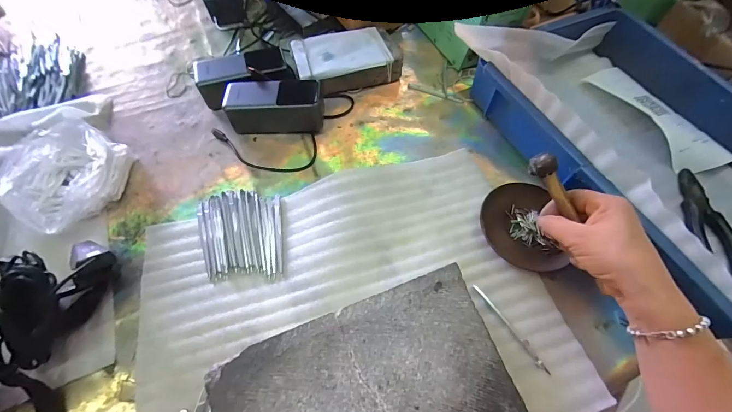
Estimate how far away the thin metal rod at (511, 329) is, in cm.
35.5
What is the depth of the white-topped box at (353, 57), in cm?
52.9
